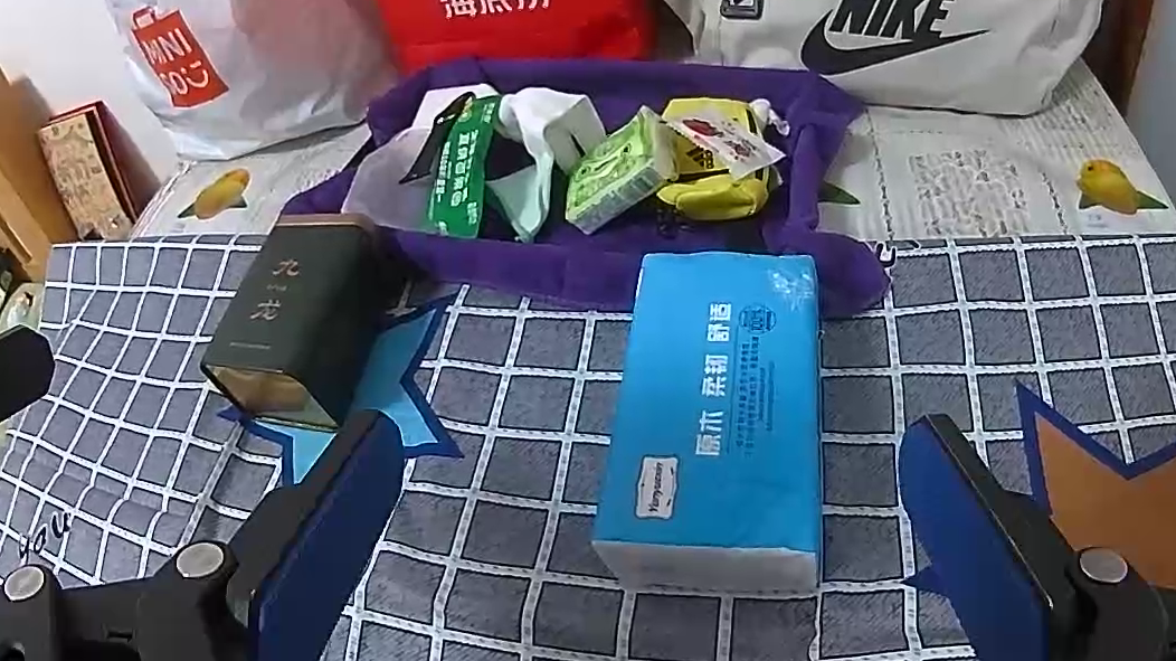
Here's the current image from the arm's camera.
Not the length, the width: how wide is the blue pack at (x=714, y=473)? 8.6 cm
how far away is the blue pack at (x=714, y=473) from the camera in this shot 25.8 cm
